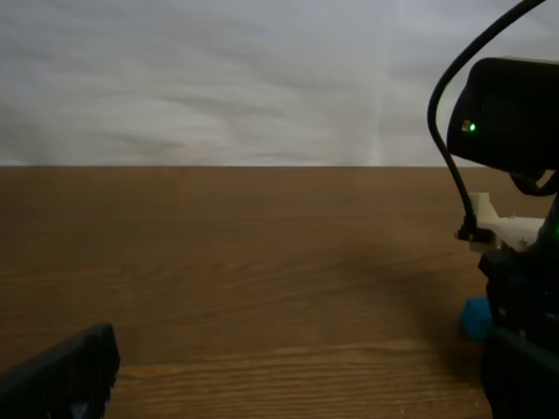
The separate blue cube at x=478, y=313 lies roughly 11.5 in from the fingertips.
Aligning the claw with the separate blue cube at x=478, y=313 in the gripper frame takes 5.9 in right and 6.1 in down.
